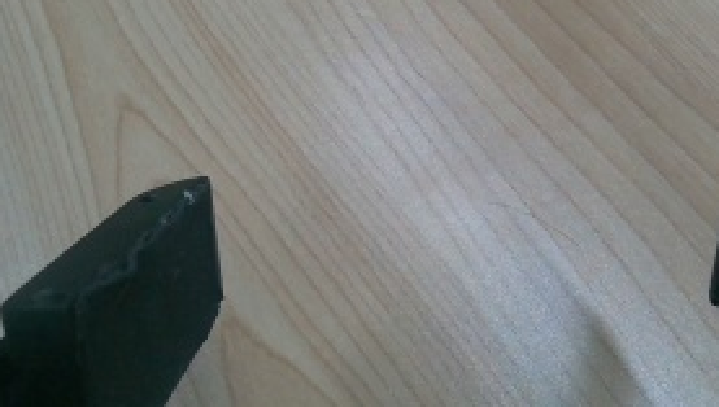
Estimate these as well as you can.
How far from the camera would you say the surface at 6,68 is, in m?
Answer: Approximately 0.173 meters
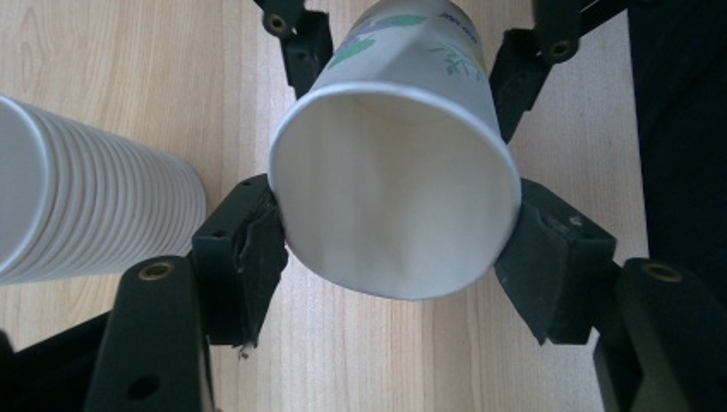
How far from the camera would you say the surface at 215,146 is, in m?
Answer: Approximately 0.229 meters
